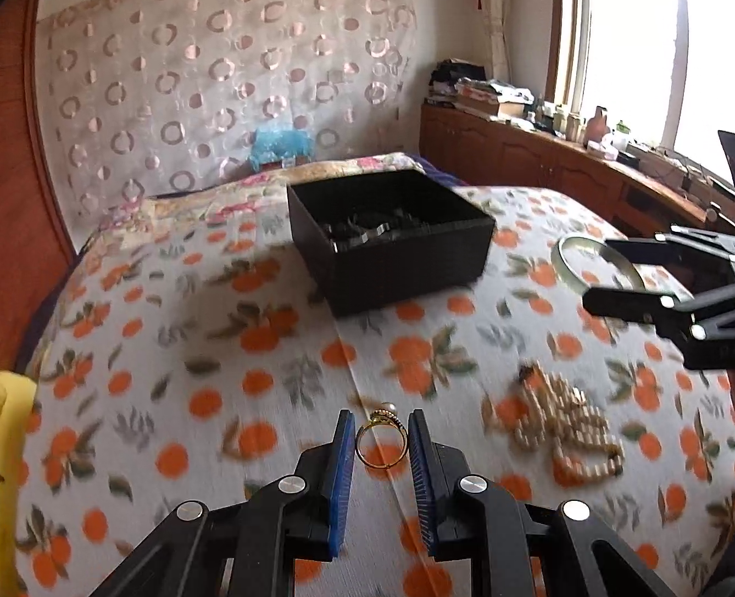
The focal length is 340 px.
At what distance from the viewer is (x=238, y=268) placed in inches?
10.99

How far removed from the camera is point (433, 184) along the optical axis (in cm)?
29.2

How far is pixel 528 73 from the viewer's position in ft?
5.250

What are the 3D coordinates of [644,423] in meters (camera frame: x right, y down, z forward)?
(0.184, 0.077, 0.156)

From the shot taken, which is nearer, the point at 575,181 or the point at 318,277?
the point at 318,277

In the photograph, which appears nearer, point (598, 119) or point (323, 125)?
point (598, 119)

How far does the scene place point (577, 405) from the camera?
167 millimetres

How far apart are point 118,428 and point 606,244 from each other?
1.123ft

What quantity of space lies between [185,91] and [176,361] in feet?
6.520

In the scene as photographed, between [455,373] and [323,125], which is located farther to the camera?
[323,125]

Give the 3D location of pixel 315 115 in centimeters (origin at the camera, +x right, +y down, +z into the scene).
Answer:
(-33.4, -115.5, 188.0)

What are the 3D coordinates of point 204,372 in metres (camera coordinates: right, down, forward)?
(-0.103, 0.044, 0.192)

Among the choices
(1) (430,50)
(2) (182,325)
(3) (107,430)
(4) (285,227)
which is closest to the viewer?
(3) (107,430)

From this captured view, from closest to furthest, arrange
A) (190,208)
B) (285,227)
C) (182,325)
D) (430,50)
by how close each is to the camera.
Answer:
(182,325), (285,227), (190,208), (430,50)

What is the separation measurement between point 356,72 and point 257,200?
4.142 feet

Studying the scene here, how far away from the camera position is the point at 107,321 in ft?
0.751

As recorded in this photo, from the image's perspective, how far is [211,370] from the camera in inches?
7.61

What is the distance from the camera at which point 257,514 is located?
0.061 meters

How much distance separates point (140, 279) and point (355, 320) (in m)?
0.219

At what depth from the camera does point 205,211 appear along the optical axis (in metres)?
1.111

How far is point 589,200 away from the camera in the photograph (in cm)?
117.3

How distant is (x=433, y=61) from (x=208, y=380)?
96.41 inches

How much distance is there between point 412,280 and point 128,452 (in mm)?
216
